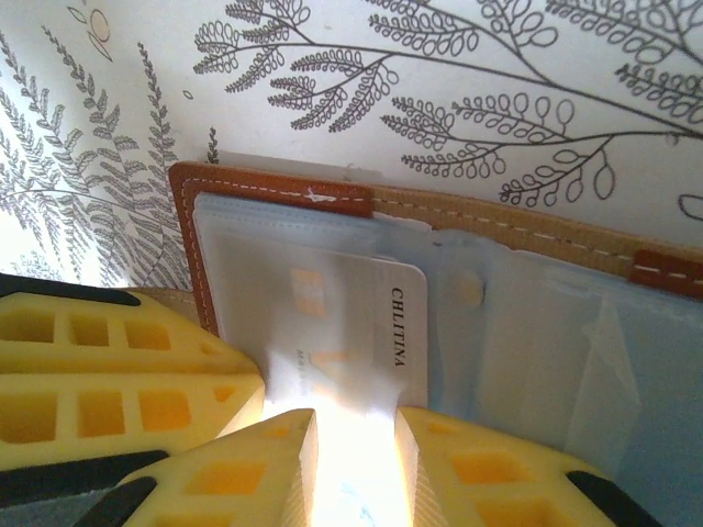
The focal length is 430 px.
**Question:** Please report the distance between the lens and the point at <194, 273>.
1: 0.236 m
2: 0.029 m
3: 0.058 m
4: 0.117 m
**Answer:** 4: 0.117 m

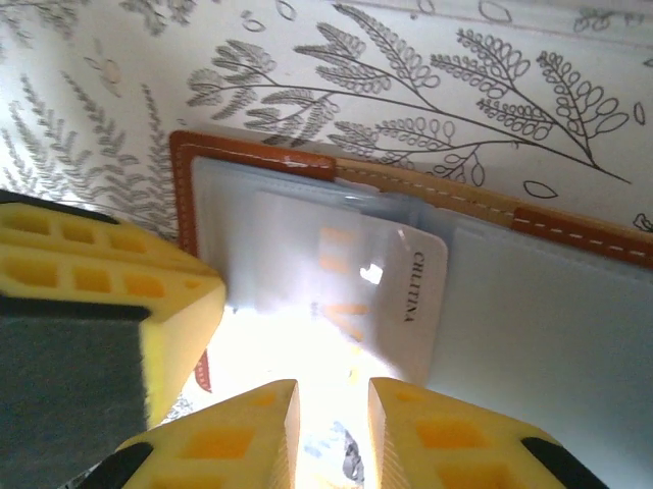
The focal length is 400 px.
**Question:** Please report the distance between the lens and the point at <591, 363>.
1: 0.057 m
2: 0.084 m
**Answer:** 2: 0.084 m

